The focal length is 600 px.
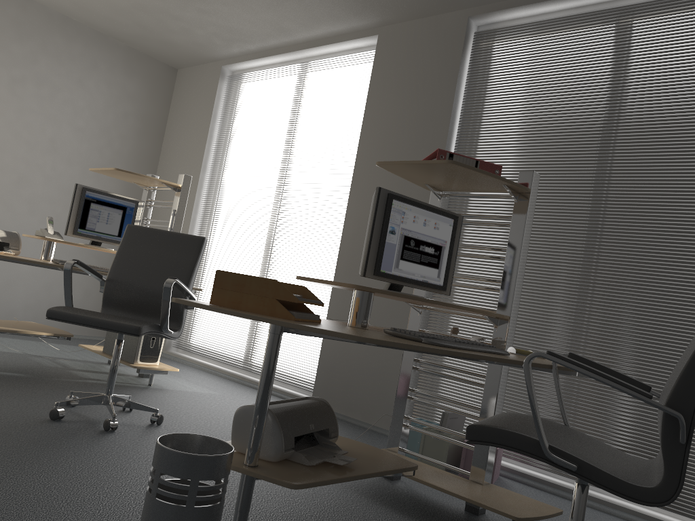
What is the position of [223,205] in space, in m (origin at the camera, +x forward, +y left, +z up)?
(5.72, 1.18, 0.53)

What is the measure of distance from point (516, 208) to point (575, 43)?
1590 millimetres

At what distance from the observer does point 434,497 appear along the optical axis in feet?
9.19

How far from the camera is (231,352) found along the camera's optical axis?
531cm

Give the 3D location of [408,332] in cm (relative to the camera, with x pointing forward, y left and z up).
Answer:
(200, -20, -24)

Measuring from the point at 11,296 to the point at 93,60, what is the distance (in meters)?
2.38

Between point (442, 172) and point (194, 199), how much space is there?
3.82 m

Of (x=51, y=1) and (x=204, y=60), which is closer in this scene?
(x=51, y=1)

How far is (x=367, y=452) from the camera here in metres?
2.26

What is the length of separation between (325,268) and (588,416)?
2.33m

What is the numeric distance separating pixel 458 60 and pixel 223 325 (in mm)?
3120

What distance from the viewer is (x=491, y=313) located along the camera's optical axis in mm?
2584

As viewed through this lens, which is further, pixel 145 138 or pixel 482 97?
pixel 145 138

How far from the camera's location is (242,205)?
5.73 meters

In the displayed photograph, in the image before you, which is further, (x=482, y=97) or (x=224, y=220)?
(x=224, y=220)

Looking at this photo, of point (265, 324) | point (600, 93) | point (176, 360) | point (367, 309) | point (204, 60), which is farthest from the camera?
point (204, 60)

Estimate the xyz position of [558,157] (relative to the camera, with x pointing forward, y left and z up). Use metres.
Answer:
(3.67, -1.28, 0.63)

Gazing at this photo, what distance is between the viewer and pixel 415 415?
4.00 meters

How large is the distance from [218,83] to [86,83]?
1.25 meters

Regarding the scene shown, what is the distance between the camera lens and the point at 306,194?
5199 millimetres

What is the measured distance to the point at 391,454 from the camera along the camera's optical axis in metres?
2.29

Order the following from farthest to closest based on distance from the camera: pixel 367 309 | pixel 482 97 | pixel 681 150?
pixel 482 97
pixel 681 150
pixel 367 309

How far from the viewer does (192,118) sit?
621cm
